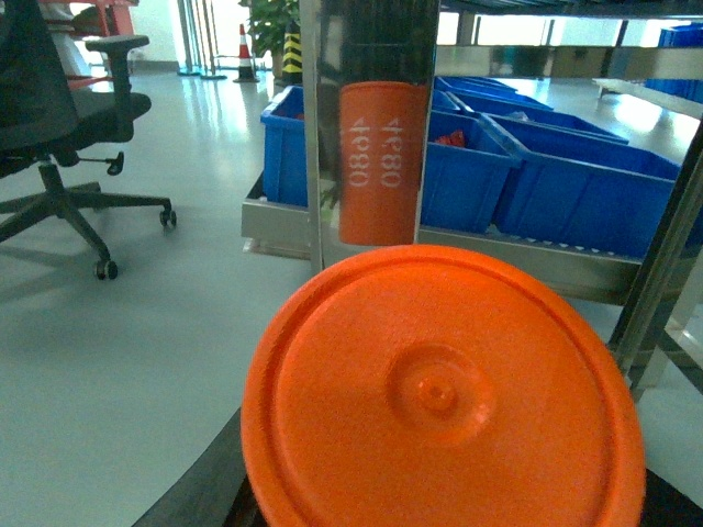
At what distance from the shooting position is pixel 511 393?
2.46 inches

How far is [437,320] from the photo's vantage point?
6.3 cm

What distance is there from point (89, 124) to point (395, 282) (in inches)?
54.77

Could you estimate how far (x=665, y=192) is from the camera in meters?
0.85

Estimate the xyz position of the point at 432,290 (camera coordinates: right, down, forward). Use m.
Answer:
(0.010, 0.003, 0.065)

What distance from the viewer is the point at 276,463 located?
0.06m

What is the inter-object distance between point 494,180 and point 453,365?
831mm

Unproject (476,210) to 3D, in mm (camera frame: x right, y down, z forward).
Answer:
(228, -123, 872)

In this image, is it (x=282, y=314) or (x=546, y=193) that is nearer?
(x=282, y=314)

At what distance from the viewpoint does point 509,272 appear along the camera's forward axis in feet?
0.22

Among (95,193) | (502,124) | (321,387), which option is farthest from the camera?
(95,193)

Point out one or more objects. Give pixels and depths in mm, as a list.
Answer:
- orange capacitor [439,396]: 62 mm

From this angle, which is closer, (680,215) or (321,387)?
(321,387)

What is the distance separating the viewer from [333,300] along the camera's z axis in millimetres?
65

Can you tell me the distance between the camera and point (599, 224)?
2.951 ft

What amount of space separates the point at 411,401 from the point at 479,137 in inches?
41.61

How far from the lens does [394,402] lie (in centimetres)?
6.2

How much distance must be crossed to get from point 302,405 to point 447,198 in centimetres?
83.2
